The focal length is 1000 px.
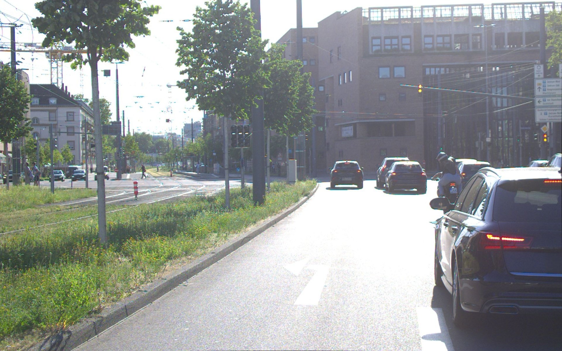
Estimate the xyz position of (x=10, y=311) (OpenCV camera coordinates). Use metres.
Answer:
(-2.42, 1.25, 9.03)

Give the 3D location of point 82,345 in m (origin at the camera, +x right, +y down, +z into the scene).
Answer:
(-1.56, 1.38, 8.00)

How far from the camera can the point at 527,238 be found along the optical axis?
25.5 ft

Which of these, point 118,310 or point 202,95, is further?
point 202,95

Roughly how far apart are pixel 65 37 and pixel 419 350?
755 cm

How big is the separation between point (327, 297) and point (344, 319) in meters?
1.59

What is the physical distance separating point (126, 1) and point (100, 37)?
1.90ft

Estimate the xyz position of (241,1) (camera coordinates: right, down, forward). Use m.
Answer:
(-0.95, -4.34, 25.65)

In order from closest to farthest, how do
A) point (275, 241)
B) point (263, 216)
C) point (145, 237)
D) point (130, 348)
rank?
point (130, 348) → point (145, 237) → point (275, 241) → point (263, 216)

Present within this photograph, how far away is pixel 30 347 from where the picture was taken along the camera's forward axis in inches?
299

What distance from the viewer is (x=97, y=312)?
7.94 m

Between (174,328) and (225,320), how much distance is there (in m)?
0.65

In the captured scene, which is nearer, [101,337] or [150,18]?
[101,337]

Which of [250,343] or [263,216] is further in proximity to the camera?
[263,216]

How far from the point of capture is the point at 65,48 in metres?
13.6

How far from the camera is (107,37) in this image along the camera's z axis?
13.3 m

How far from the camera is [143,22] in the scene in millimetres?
13886

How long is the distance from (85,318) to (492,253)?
3.28 metres

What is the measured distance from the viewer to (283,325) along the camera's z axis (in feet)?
30.6

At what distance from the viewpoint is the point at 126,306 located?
31.5 feet

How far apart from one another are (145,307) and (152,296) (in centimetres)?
44

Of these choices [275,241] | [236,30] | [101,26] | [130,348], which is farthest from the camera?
[236,30]

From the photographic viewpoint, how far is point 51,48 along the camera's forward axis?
13.6 meters
